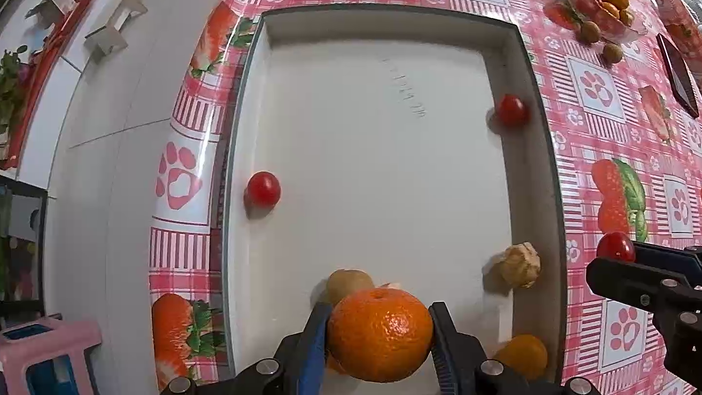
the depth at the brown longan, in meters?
0.17 meters.
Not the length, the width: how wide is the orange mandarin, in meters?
0.04 meters.
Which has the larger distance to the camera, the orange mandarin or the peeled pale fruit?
The peeled pale fruit.
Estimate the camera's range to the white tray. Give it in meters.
0.19 meters.
